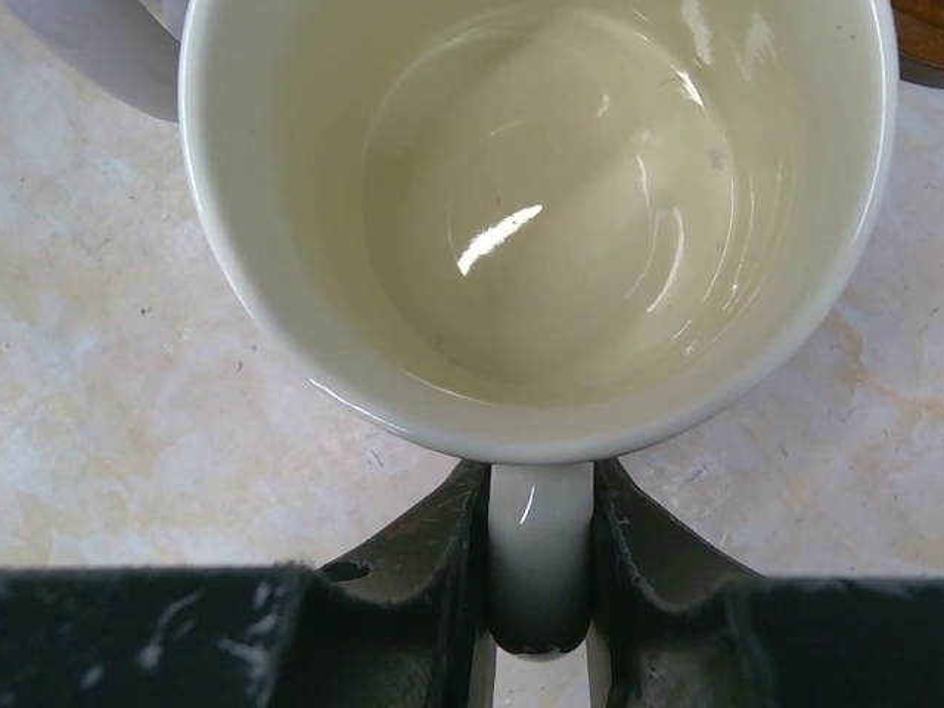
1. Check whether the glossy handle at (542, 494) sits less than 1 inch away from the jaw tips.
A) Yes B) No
B) No
